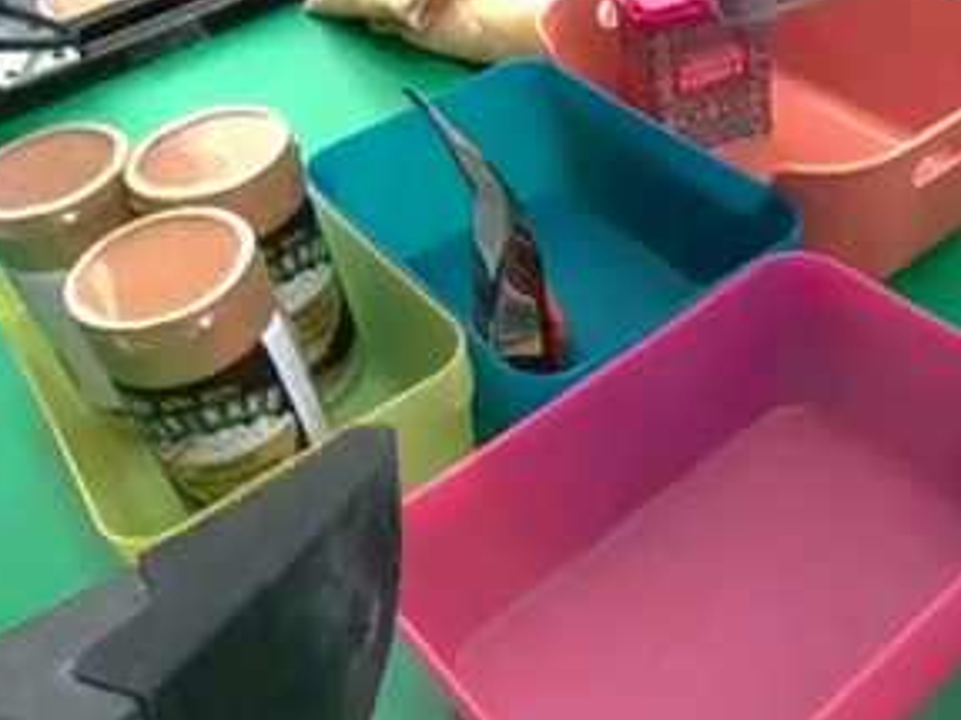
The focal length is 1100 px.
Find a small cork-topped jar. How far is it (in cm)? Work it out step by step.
Location: (175, 313)
Edge pixels: (121, 393), (277, 302)
Size in the image = sqrt((277 - 121)^2 + (393 - 302)^2) = 181 px
Physical size ≈ 5.4 cm
Depth = focal length * physical size / size in the image = 1100 * 5.4 / 181 = 32.8 cm
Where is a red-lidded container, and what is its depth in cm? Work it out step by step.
Location: (698, 58)
Edge pixels: (627, 59), (763, 43)
Size in the image = sqrt((763 - 627)^2 + (59 - 43)^2) = 137 px
Physical size ≈ 6.4 cm
Depth = focal length * physical size / size in the image = 1100 * 6.4 / 137 = 51.4 cm
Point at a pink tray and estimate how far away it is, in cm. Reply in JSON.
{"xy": [704, 594], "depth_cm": 35.1}
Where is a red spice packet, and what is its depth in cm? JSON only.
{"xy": [517, 319], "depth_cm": 40.1}
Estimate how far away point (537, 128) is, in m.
0.515
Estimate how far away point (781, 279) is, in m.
0.373
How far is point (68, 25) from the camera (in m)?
0.701
